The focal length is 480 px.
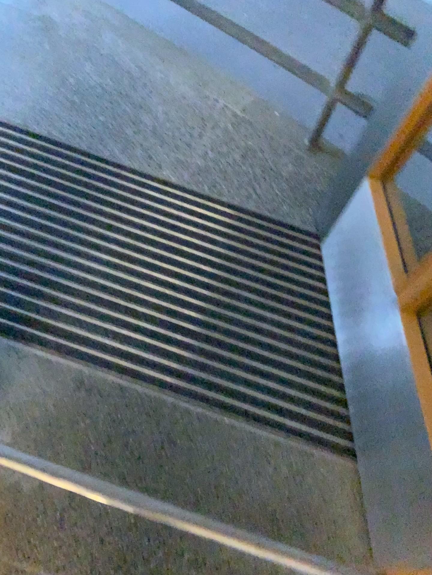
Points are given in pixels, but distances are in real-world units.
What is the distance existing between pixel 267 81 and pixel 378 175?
8.05 ft

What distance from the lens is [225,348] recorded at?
126 centimetres

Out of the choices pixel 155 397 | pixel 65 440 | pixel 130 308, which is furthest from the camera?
pixel 130 308

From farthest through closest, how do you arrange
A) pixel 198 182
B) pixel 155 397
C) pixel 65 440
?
pixel 198 182 → pixel 155 397 → pixel 65 440

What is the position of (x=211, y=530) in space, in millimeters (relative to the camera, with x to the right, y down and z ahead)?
(-8, 535, 1031)

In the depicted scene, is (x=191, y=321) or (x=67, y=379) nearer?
(x=67, y=379)

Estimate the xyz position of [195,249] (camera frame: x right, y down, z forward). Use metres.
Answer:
(-0.06, -0.09, 1.40)

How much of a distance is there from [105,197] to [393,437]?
1007mm

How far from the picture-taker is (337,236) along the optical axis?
1.39 meters

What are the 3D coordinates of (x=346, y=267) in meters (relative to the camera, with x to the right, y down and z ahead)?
(0.35, -0.04, 1.28)

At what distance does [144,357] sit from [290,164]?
0.86 m

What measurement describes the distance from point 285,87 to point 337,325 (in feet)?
8.10

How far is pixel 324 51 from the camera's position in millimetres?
3635

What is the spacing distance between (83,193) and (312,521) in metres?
1.07

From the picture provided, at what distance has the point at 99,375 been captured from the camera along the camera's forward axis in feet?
3.80

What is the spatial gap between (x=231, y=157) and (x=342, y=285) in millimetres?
595

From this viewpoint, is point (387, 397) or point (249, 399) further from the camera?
point (249, 399)

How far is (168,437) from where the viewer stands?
1.11 m

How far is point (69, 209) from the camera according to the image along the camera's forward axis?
1.39 meters

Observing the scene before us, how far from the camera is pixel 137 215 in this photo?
4.67 feet

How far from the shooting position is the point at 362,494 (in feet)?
3.64

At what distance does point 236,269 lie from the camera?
4.55 ft

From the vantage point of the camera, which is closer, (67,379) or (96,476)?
(96,476)
